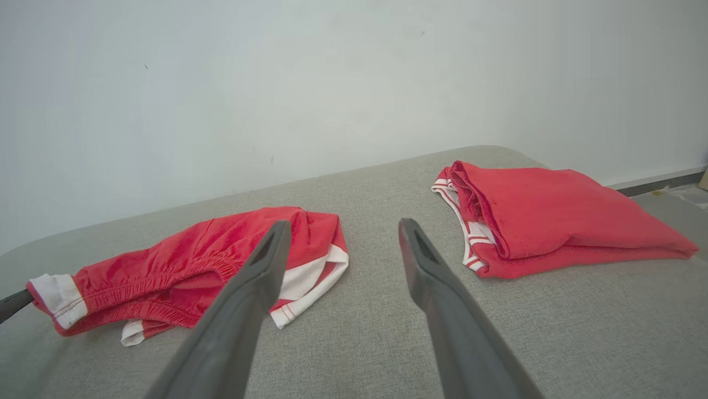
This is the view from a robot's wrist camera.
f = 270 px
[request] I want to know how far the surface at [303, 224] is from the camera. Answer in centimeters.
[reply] 27.6 centimetres.
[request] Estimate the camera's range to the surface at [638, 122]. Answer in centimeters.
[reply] 70.2 centimetres.
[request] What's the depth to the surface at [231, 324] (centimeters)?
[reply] 6.2 centimetres.
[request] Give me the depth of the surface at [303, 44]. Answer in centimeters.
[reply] 56.7 centimetres.
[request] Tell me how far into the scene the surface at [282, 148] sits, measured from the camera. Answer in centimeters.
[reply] 65.5 centimetres.
